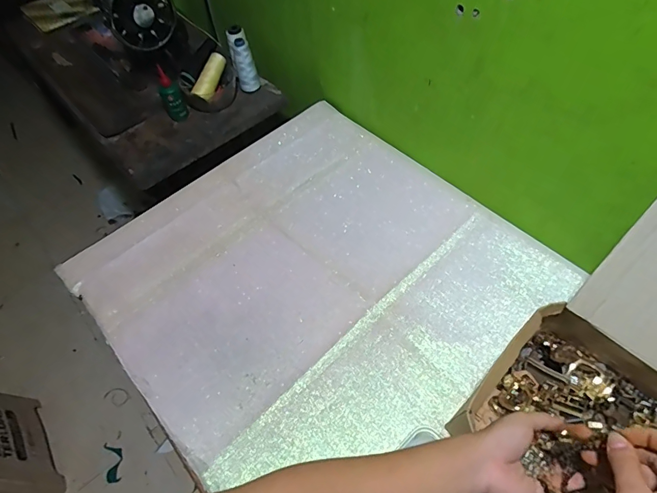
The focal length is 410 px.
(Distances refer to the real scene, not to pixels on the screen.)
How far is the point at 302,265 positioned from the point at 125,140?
516mm

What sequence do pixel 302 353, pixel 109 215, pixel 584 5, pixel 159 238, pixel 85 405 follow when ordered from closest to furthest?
pixel 584 5 → pixel 302 353 → pixel 159 238 → pixel 85 405 → pixel 109 215

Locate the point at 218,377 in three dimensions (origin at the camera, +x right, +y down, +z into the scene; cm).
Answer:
(-15.7, 18.6, 57.7)

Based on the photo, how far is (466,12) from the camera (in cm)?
52.8

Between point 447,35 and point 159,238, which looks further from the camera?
point 159,238

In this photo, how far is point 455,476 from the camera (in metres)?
0.361

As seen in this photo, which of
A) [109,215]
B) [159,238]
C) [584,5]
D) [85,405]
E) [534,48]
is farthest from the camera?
[109,215]

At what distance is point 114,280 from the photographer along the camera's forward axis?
685 millimetres

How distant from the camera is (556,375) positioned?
0.504 metres

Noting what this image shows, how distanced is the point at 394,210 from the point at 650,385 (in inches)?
16.89

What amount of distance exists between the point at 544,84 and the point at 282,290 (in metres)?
0.461

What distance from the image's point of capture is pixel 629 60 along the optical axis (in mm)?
417

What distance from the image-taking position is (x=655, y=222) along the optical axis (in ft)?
1.464

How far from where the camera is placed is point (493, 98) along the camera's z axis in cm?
56.1

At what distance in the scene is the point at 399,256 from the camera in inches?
26.25

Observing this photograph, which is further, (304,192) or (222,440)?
(304,192)

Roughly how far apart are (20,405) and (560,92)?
5.268 ft

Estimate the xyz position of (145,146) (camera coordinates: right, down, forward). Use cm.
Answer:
(-38.8, -21.2, 86.4)

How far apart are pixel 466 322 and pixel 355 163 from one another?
0.369 meters

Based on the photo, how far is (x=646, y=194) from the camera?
478 mm

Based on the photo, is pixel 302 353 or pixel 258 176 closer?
pixel 302 353

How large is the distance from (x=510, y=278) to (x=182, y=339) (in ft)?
1.686

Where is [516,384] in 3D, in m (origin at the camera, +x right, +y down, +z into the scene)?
(0.239, 0.176, 0.518)
